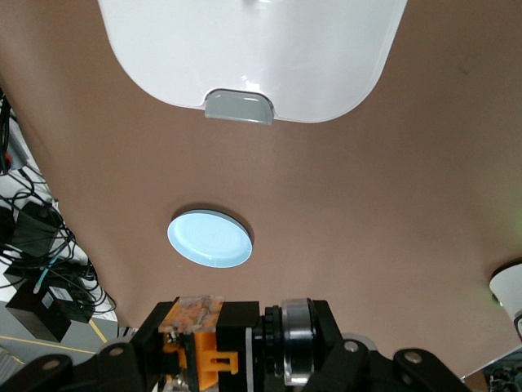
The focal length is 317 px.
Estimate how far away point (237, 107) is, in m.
0.298
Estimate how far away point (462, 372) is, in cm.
104.5
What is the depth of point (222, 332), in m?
0.122
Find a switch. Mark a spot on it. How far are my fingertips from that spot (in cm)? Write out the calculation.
Where the fingertips would meet: pixel (242, 312), depth: about 16.4 cm
Switch: pixel (239, 107), depth: about 29.8 cm
Forward = object depth - fingertip depth = 29.8 - 16.4 = 13.4 cm
Right of the fingertips: about -1.1 cm
Down from the fingertips: about -14.5 cm
Total distance = sqrt(forward^2 + right^2 + down^2) = sqrt(13.4^2 + (-1.1)^2 + (-14.5)^2) = 19.8 cm
